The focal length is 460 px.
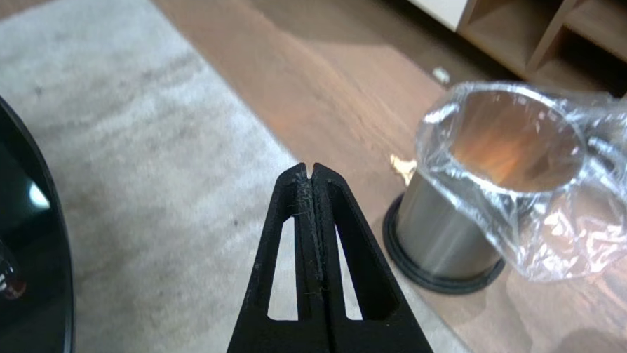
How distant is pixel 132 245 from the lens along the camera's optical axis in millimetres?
836

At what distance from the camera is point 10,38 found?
117.1 cm

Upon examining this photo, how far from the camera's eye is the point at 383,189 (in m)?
0.958

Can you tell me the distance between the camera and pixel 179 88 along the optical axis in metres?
1.098

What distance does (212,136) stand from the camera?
3.324ft

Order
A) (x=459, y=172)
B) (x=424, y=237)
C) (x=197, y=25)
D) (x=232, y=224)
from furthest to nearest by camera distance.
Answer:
(x=197, y=25) > (x=232, y=224) > (x=424, y=237) > (x=459, y=172)

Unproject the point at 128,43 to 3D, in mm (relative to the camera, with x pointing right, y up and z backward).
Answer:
(-486, 349, -1183)

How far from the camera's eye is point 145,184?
923 millimetres

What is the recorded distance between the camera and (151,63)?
3.757ft

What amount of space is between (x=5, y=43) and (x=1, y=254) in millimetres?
1068

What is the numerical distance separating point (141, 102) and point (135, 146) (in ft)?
0.443

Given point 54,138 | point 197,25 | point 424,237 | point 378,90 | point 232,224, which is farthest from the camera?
point 197,25

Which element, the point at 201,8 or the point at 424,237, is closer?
the point at 424,237

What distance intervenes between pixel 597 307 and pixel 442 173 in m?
0.474

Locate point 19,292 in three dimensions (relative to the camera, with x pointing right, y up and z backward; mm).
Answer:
(-230, -91, -332)

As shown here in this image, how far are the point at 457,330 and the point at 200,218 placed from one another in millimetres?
511

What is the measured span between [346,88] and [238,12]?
408 millimetres

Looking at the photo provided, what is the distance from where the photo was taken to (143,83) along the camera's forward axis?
3.608ft

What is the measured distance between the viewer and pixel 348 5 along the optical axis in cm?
133.8

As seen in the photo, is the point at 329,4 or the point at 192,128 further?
the point at 329,4

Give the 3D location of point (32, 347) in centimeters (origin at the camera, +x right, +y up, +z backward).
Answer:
(-20.5, -12.5, -30.8)

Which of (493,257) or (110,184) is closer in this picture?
(493,257)

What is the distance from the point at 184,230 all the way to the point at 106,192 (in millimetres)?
193
